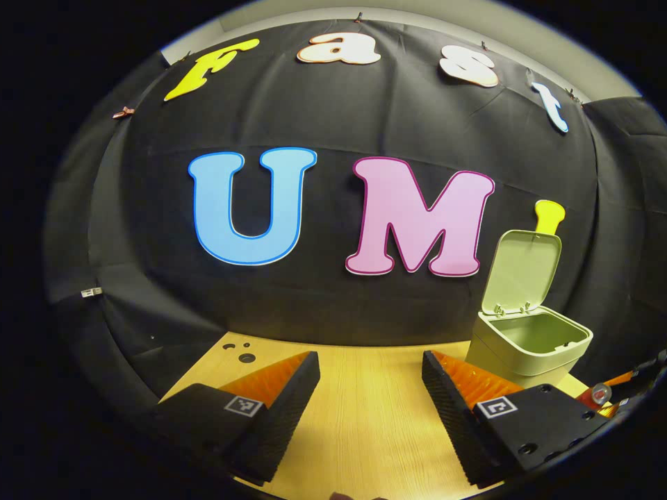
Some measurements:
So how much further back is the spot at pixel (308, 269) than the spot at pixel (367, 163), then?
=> 7.2 cm farther.
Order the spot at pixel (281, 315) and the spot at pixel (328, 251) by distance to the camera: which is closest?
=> The spot at pixel (328, 251) is the nearer one.
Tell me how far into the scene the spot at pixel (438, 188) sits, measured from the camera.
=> Estimated at 46.6 cm.
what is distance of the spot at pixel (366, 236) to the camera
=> It's about 50.1 cm away.
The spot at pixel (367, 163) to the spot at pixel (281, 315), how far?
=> The distance is about 50.2 cm.
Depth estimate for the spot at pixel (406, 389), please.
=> 43.0 cm or so.
